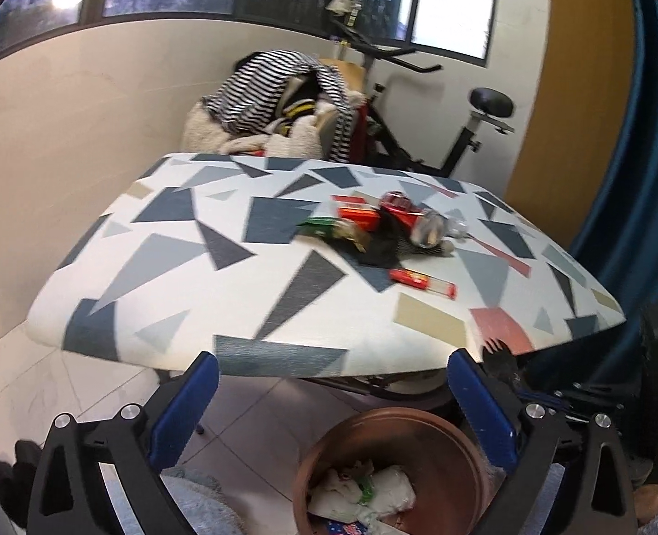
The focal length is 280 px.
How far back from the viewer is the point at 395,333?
0.27 m

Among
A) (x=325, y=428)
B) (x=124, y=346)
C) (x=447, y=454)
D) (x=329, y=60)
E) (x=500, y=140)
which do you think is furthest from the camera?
(x=500, y=140)

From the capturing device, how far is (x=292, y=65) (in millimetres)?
798

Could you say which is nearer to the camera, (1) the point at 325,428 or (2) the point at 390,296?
(2) the point at 390,296

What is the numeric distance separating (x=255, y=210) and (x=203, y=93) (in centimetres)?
91.8

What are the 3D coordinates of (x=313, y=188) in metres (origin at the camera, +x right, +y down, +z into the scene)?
(-0.030, -0.152, 0.530)

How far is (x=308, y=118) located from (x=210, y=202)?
0.51 m

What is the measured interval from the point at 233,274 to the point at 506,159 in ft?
4.54

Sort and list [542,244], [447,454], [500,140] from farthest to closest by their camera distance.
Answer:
[500,140] > [542,244] > [447,454]

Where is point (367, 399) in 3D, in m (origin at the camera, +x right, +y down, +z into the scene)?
(0.079, 0.272, 0.534)

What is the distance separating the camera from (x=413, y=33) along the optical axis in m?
1.19

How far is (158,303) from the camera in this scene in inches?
9.83

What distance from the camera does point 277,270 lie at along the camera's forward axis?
317 millimetres

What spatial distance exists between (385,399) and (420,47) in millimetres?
1739

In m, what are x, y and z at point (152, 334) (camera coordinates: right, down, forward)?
(-0.163, 0.062, 0.220)

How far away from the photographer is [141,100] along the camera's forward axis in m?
0.75

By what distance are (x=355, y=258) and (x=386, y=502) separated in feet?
1.44

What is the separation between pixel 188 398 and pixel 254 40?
1.44 metres

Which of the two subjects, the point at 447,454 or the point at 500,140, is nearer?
the point at 447,454

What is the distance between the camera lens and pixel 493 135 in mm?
1114

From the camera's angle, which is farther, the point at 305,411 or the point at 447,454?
the point at 305,411

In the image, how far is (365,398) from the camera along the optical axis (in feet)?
1.76

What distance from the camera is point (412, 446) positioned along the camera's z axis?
1.274 ft
